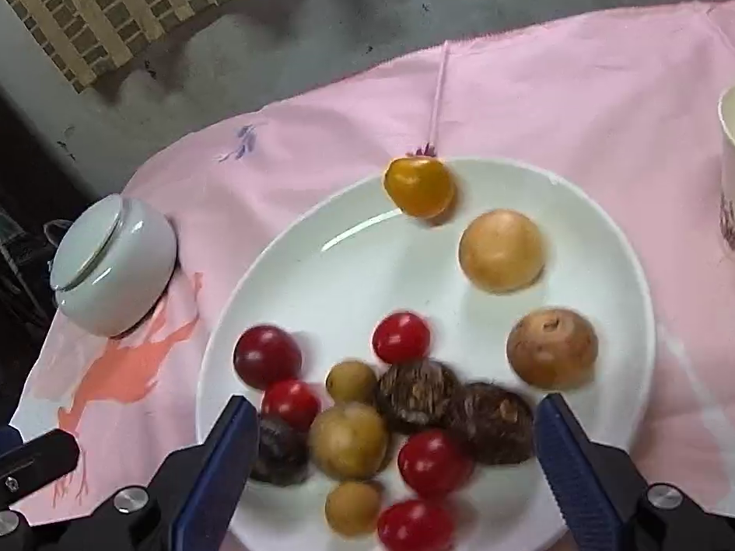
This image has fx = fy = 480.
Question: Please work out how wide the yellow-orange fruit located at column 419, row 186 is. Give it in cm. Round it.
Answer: 4 centimetres or so.

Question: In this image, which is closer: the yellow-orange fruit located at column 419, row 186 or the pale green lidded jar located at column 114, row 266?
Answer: Should be the yellow-orange fruit.

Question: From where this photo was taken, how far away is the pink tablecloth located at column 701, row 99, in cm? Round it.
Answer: 26 centimetres, roughly.

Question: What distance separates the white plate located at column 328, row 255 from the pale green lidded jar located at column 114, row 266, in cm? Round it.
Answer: About 20 centimetres, straight-line.

